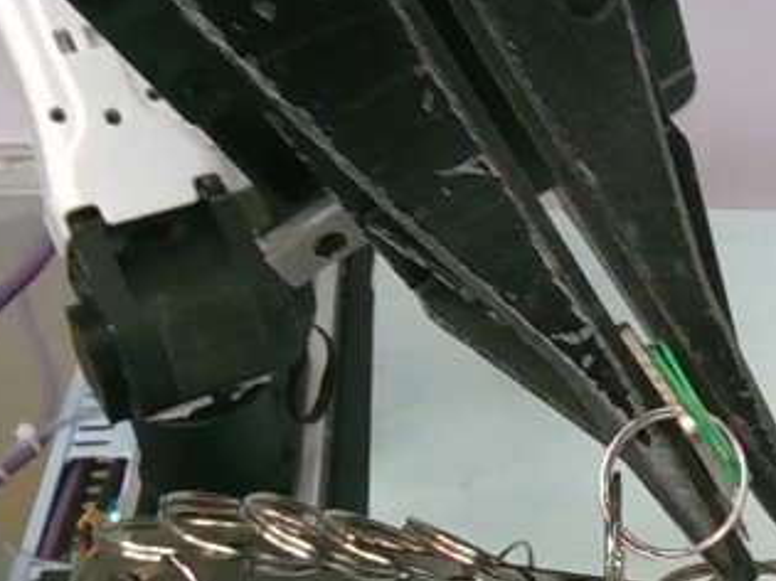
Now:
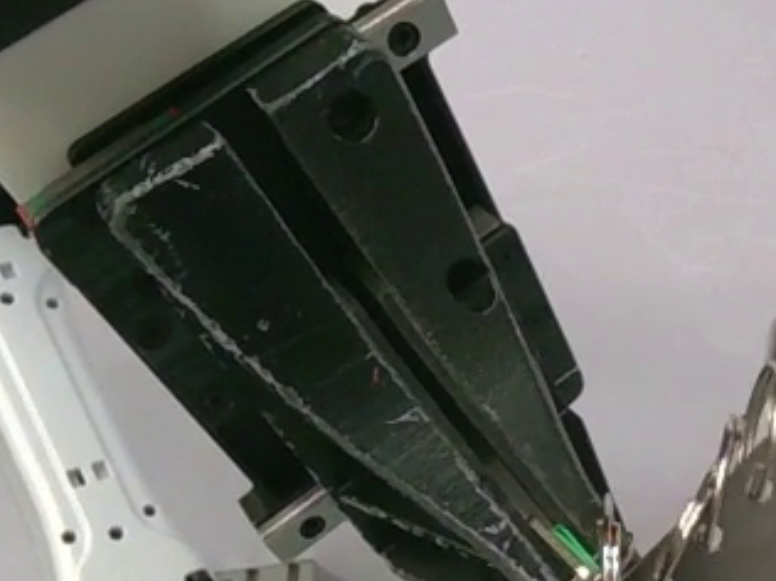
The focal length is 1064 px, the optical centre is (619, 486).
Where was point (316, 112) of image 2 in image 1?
moved
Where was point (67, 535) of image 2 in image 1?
[56, 112]
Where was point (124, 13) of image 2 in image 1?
out of view
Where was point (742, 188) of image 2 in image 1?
out of view
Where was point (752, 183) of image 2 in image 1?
out of view
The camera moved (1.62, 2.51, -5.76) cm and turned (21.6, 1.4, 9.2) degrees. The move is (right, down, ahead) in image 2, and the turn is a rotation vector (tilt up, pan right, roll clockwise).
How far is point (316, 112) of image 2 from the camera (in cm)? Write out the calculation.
Same point in image 1: it moved, so can't triangulate
Depth ≈ 16.0 cm
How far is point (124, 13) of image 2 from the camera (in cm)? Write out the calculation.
Same point in image 1: out of view, so can't triangulate
Depth ≈ 16.0 cm
